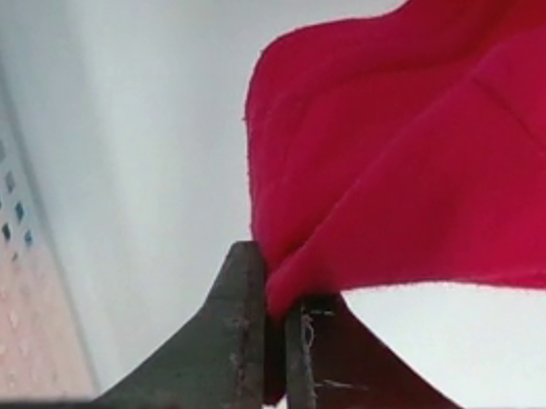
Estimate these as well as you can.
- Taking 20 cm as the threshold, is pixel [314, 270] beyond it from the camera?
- No
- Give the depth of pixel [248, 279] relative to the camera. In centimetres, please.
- 12.2 cm
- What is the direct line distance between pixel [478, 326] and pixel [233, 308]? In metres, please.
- 0.174 m
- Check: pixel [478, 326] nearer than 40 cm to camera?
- Yes
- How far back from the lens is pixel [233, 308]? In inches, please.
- 4.3 in
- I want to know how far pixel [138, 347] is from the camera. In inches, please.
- 12.0 in
